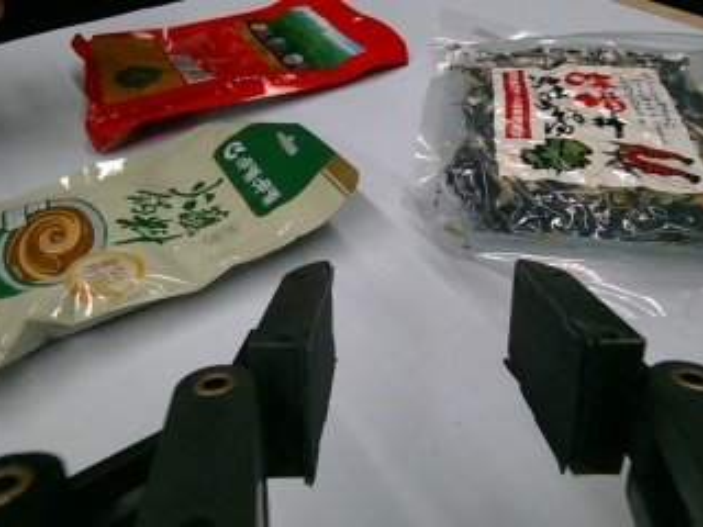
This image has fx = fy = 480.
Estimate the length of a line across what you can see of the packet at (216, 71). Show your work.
True span ~ 21.2 cm
Endpoints: (87, 93), (401, 40)
Span in the image = sqrt((401 - 87)**2 + (93 - 40)**2) = 318 px
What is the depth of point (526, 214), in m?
0.211
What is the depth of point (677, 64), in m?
0.297
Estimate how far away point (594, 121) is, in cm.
25.3
